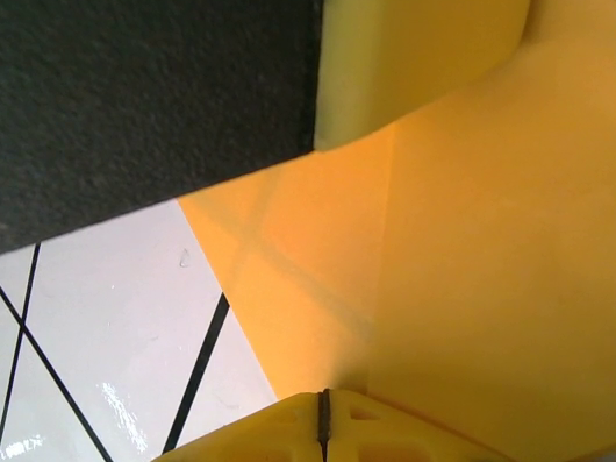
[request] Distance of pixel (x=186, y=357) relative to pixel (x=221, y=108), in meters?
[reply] about 0.099 meters
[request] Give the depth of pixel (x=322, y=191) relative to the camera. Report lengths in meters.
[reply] about 0.094 meters
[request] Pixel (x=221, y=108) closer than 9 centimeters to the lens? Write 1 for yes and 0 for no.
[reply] 1
